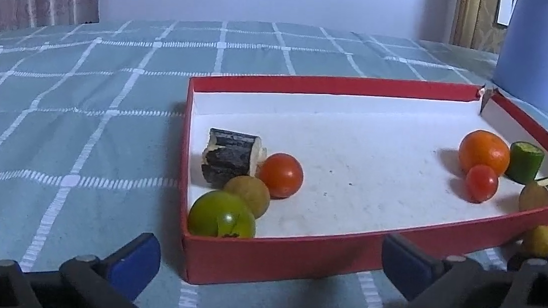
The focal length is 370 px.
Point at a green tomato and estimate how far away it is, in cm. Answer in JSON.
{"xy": [219, 213], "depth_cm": 16.9}
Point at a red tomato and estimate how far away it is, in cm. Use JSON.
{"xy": [280, 172], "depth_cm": 22.0}
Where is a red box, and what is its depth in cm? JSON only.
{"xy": [375, 145], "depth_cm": 29.7}
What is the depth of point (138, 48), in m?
0.476
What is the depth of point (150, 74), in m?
0.397
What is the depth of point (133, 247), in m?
0.121
